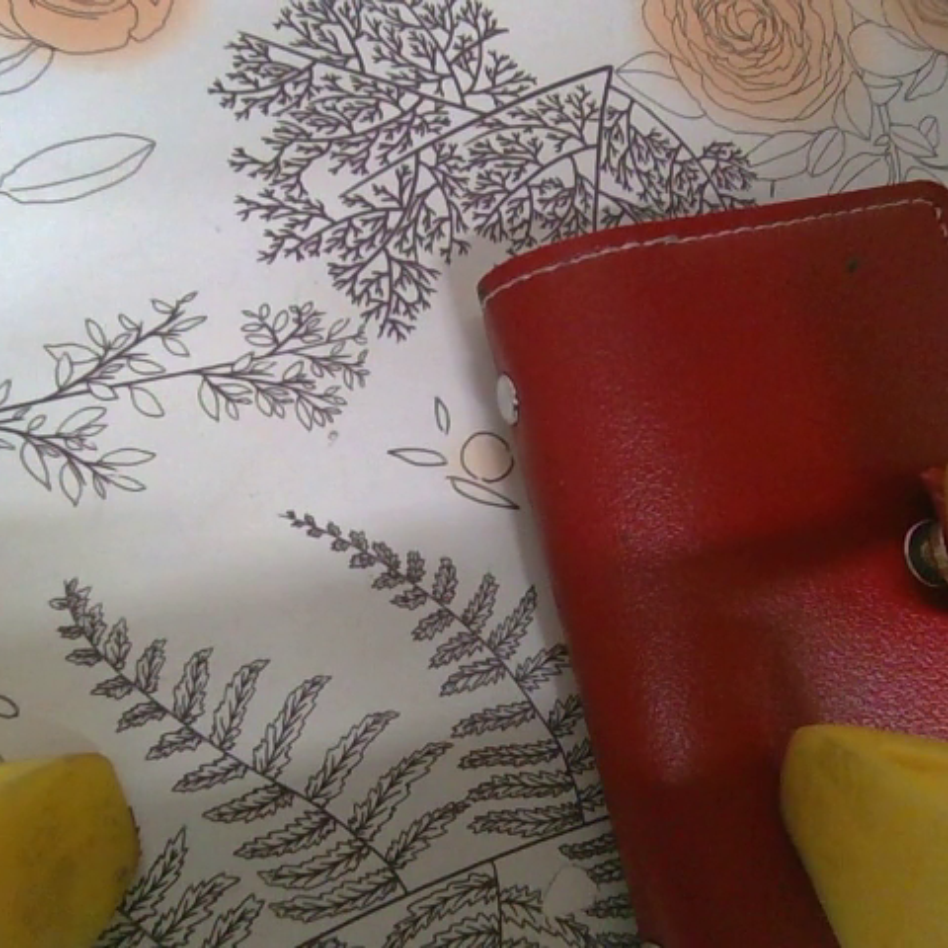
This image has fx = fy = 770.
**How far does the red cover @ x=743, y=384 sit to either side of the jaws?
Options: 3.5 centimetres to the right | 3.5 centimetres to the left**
3.5 centimetres to the right

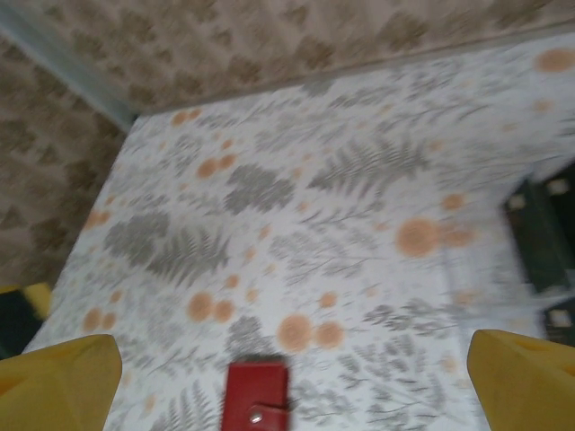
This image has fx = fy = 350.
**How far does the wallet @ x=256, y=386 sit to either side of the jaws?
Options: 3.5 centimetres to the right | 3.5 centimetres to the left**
3.5 centimetres to the left

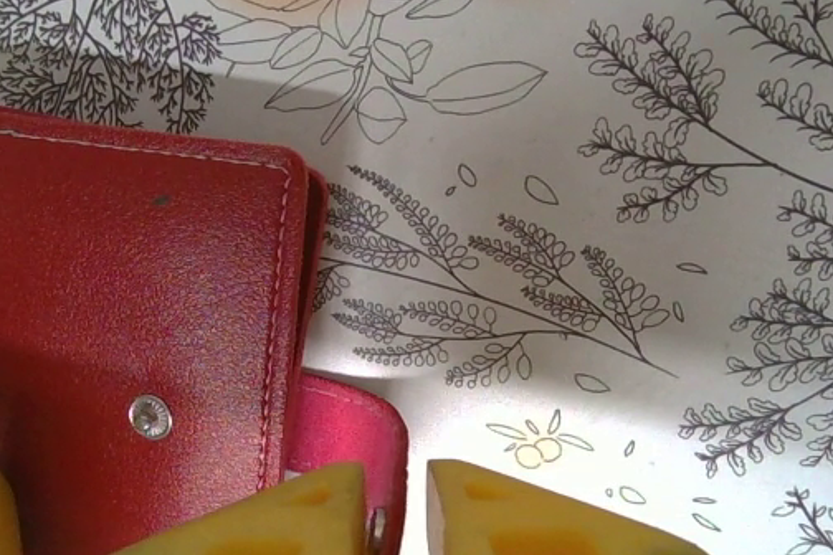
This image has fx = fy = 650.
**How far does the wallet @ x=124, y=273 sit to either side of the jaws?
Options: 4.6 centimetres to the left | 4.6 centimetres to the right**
4.6 centimetres to the left

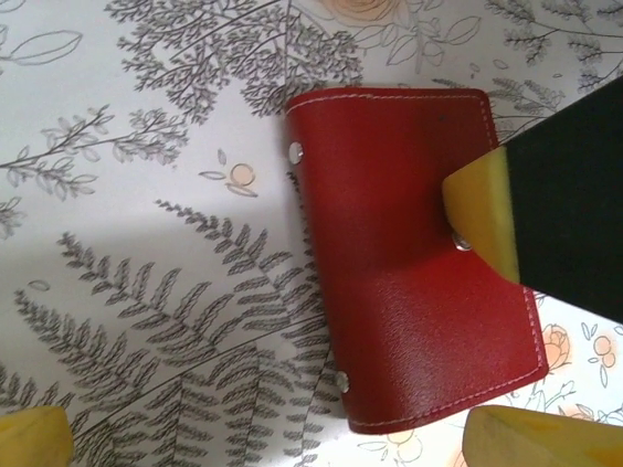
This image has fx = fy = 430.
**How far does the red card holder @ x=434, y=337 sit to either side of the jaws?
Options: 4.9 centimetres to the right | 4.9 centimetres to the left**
4.9 centimetres to the right

